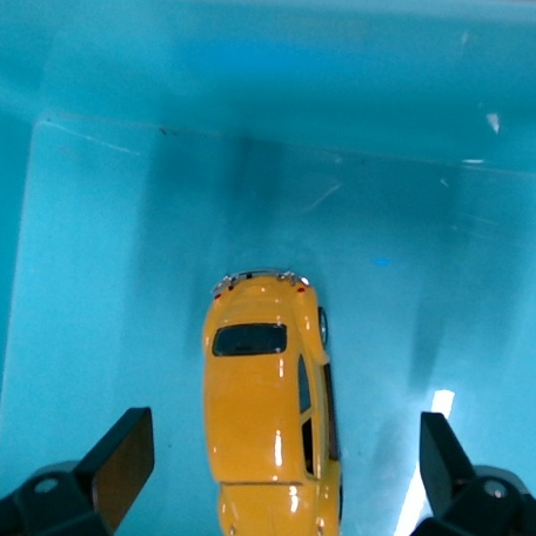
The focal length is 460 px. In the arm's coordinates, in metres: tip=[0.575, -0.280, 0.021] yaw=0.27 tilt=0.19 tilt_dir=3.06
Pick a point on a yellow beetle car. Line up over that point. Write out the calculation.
Yellow beetle car: at (268, 414)
Spot straight below the gripper: (290, 421)
Offset right in the picture ≈ -0.004 m
Offset up in the picture ≈ 0.008 m
Picture right, in the arm's axes = (cos(yaw), sin(yaw)) = (cos(0.27), sin(0.27)) = (0.964, 0.267)
Picture up, in the arm's axes = (-sin(yaw), cos(yaw)) = (-0.267, 0.964)
Move = offset right × picture right + offset up × picture up = -0.004 × (0.964, 0.267) + 0.008 × (-0.267, 0.964) = (-0.006, 0.007) m
Goal = tip + move = (0.575, -0.280) + (-0.006, 0.007) = (0.569, -0.273) m
Distance to move = √((-0.006)² + 0.007²) = 0.009 m
Lined up already (within 0.02 m)? 0.009 < 0.02, so yes
